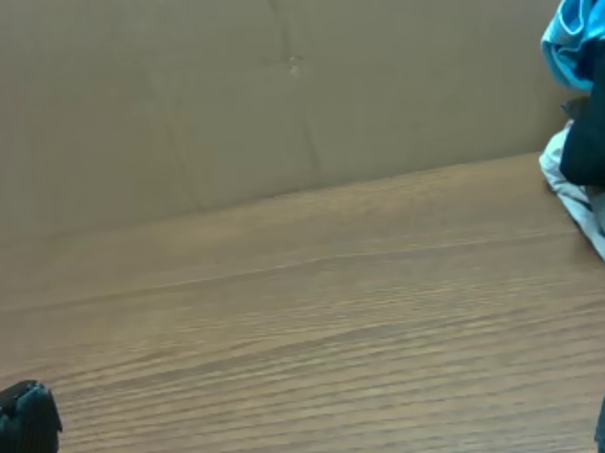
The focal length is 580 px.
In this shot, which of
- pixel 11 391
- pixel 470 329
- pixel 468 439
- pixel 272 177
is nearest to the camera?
pixel 11 391

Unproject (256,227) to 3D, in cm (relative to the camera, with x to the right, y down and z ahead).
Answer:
(-4.7, 0.0, 61.0)

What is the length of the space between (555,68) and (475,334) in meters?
0.221

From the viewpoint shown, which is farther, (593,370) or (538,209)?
(538,209)

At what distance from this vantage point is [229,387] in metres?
0.398

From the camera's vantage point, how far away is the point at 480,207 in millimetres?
523

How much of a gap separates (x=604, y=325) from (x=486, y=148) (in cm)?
29.6

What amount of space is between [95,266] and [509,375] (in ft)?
1.452

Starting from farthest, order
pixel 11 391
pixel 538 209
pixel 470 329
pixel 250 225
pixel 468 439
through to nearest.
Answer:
pixel 250 225 > pixel 538 209 > pixel 470 329 > pixel 468 439 > pixel 11 391

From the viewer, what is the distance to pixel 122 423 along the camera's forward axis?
39.4 centimetres

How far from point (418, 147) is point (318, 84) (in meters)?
0.127

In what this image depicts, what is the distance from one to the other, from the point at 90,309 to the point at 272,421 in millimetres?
259

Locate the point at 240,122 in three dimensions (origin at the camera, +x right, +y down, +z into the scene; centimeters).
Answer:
(-6.7, -11.4, 62.8)

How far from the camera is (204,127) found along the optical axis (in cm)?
63.4

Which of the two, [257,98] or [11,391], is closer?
[11,391]

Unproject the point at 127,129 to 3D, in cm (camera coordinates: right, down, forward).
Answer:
(-19.2, -10.8, 64.4)

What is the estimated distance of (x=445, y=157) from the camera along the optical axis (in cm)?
62.3

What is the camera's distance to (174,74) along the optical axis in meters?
0.605

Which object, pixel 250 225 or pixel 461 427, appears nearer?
pixel 461 427

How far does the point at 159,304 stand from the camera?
20.38 inches

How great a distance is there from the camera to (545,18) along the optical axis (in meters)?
0.540

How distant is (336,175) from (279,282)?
191 mm

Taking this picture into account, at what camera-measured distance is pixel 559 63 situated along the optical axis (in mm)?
428
